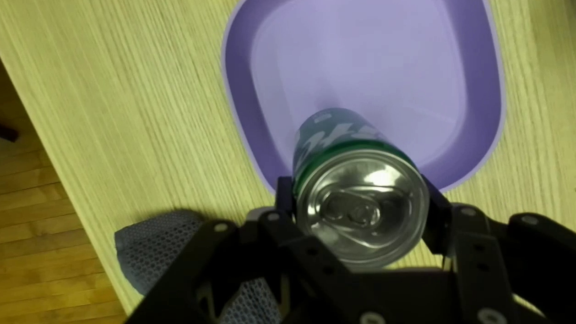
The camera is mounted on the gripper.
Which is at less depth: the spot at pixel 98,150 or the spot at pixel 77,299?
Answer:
spot at pixel 98,150
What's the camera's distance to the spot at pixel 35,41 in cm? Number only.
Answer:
27.9
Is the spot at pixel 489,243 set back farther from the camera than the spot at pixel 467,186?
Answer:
No.
